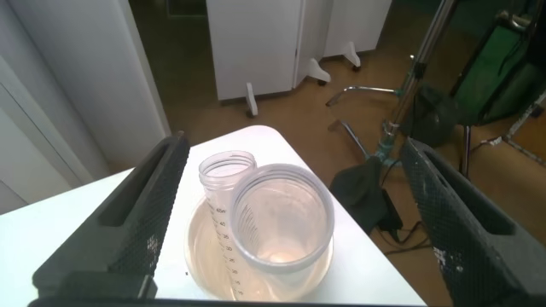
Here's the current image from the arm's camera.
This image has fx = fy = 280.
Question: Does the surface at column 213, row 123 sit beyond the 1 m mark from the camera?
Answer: Yep.

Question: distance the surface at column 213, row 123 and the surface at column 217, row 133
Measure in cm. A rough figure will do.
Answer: Approximately 8 cm.

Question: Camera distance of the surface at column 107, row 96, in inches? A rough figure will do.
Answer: Depth: 34 in.

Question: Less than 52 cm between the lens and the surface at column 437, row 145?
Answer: Nope.

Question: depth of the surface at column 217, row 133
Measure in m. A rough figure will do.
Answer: I'd say 1.33 m.

